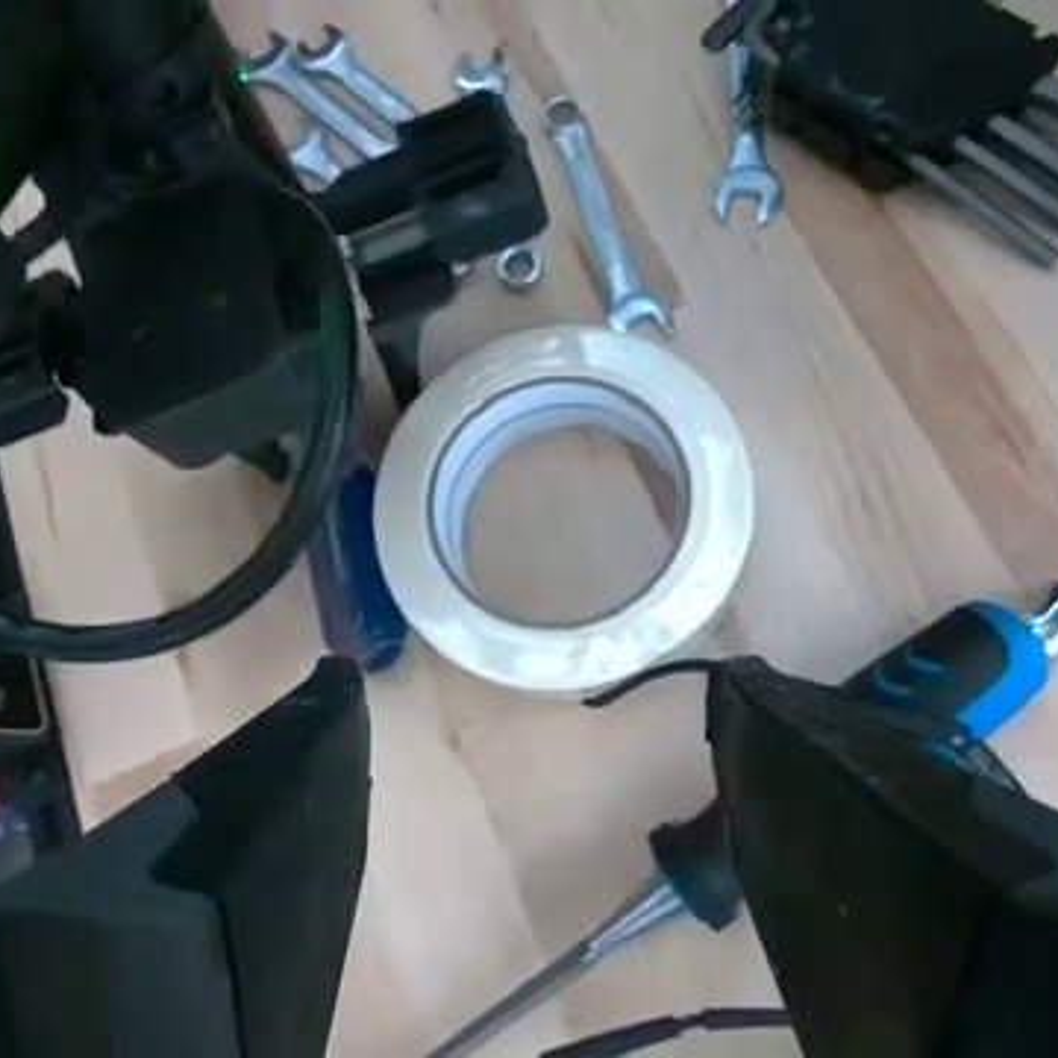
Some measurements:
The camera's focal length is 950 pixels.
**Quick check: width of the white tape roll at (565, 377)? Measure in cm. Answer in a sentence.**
The width of the white tape roll at (565, 377) is 11.4 centimeters.

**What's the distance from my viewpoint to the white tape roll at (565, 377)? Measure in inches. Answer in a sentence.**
The estimated depth of the white tape roll at (565, 377) from the camera is 11.9 inches.

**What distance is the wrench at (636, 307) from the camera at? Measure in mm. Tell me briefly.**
The wrench at (636, 307) sits 338 millimeters from the camera.

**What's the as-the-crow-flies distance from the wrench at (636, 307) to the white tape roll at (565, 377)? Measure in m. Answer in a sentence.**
The real-world distance between the wrench at (636, 307) and the white tape roll at (565, 377) is approximately 0.055 meters.

